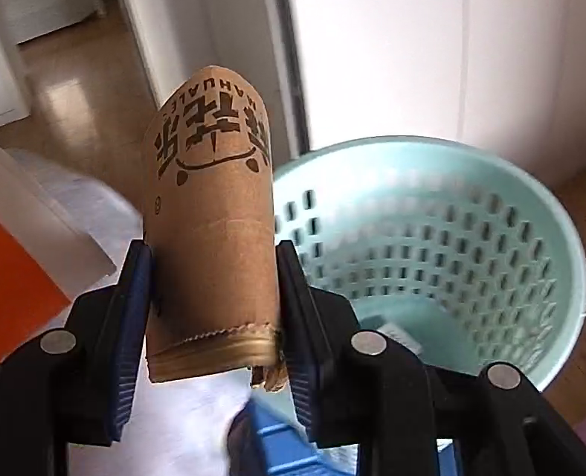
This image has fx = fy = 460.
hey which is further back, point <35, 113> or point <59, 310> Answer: My answer is point <35, 113>.
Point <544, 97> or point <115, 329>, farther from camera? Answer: Farther: point <544, 97>
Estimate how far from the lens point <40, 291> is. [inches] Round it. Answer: I'd estimate 5 inches.
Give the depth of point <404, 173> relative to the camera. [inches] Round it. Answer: It's 16 inches away.
